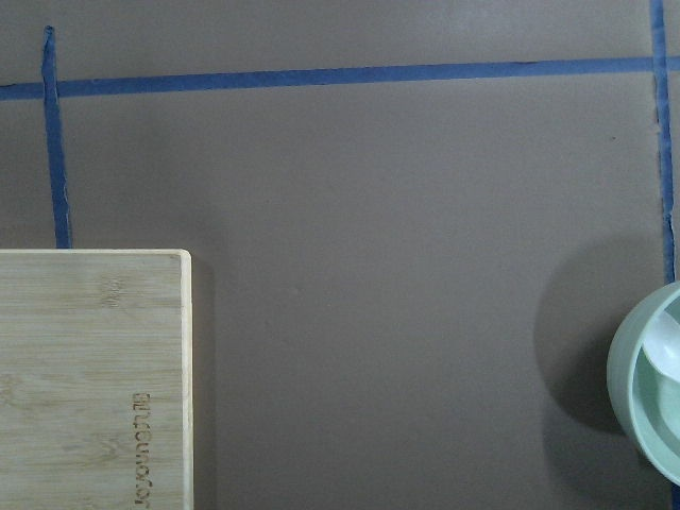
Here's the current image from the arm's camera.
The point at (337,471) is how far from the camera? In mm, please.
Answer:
about 327 millimetres
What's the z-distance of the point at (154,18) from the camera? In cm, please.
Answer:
about 30.8 centimetres
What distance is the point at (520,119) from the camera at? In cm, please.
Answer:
about 33.2 centimetres
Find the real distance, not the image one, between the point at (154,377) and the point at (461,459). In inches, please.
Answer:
about 8.2 inches
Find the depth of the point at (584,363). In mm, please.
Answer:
about 342 millimetres
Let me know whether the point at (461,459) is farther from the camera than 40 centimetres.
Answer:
no
